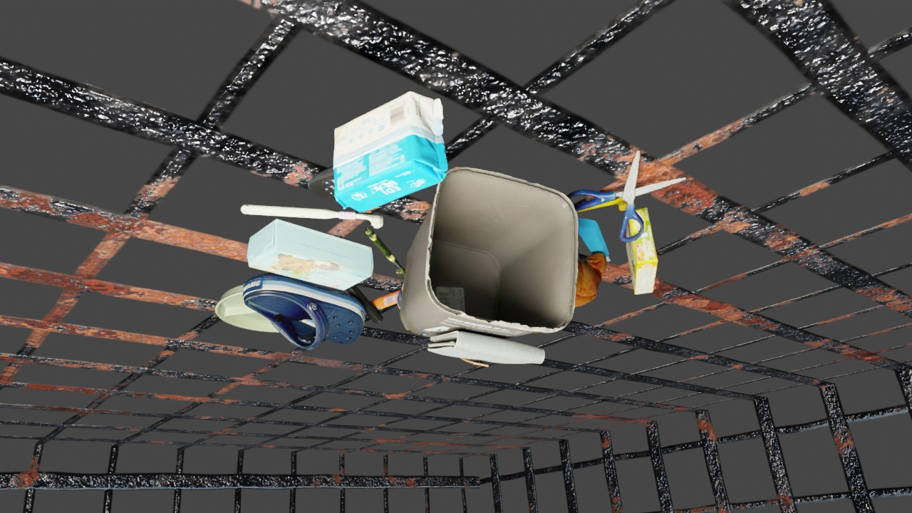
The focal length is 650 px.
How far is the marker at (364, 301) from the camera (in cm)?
117.7
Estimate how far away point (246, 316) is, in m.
1.18
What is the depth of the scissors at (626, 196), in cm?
88.4
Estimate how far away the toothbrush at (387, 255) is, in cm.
103.4
